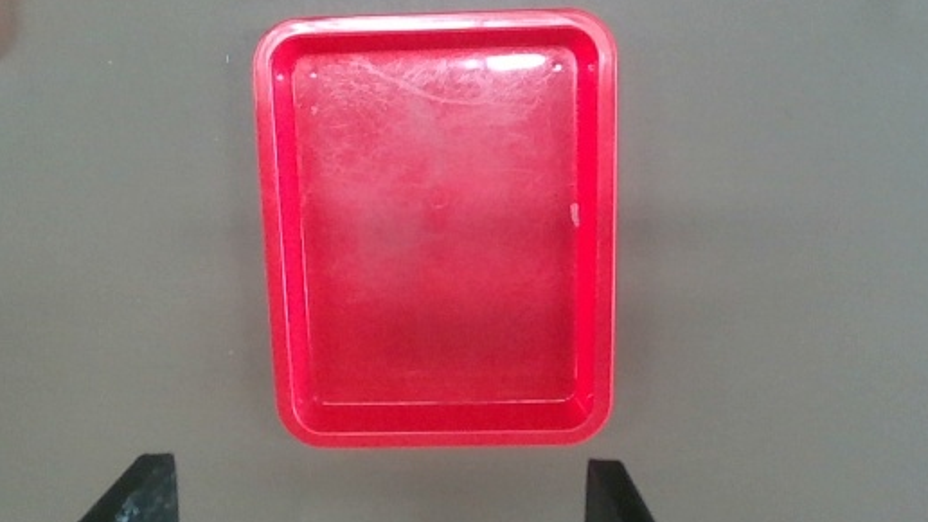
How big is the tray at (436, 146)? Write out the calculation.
Real size ≈ 33.3 cm
Edge pixels: (434, 14), (441, 444)
Size in the image = √((441 − 434)² + (444 − 14)²) = 430 px
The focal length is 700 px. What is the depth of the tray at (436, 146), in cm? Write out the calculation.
Depth = focal length × real size / size in the image = 700 × 33.3 / 430 = 54.2 cm
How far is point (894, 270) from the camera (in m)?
0.548
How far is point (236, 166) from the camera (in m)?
0.555
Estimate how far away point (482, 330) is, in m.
0.567
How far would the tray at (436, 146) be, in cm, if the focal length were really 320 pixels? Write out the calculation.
Depth = focal length × real size / size in the image = 320 × 33.3 / 430 = 24.8 cm
